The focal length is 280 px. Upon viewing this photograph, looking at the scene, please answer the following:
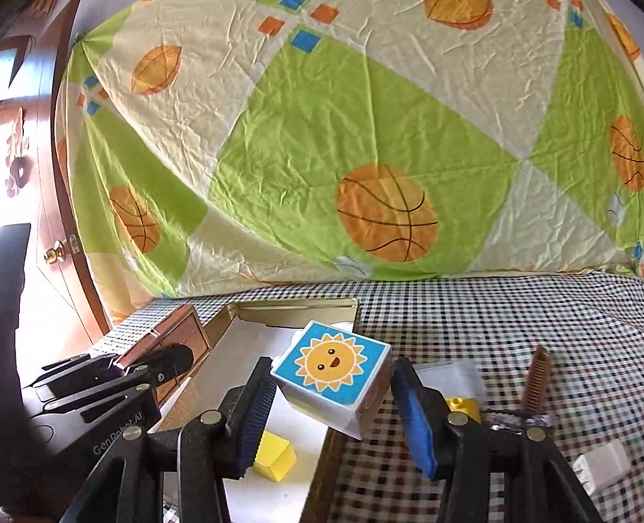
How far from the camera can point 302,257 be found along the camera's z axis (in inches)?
19.48

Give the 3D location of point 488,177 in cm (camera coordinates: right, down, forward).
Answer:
(25.7, -13.8, 36.6)

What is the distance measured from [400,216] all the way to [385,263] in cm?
8.6

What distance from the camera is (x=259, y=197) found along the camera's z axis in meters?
0.451

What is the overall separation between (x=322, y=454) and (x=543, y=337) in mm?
307

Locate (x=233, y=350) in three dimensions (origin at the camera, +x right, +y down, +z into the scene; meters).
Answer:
(-0.119, 0.116, 0.345)

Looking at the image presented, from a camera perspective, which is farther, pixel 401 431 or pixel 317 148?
pixel 317 148

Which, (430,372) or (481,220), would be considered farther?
(481,220)

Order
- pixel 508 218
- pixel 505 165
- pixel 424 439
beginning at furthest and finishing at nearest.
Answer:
pixel 508 218, pixel 505 165, pixel 424 439

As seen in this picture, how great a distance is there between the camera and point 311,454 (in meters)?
0.188

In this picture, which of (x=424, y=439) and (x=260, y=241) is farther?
(x=260, y=241)

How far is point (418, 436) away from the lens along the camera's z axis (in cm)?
6.8

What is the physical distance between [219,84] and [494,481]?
617 mm

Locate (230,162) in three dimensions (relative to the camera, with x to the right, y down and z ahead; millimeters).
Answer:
(-153, -169, 433)

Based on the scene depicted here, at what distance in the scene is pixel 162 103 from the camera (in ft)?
1.334

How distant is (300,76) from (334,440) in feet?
1.529

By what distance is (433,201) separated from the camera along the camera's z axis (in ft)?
1.306

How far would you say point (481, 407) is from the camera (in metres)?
0.201

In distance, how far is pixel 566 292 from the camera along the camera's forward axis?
33.3 cm

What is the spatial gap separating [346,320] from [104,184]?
1.994ft

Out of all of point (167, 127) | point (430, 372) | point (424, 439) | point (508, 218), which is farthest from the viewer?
point (167, 127)

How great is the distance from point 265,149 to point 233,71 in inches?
6.42

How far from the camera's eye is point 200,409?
247 millimetres
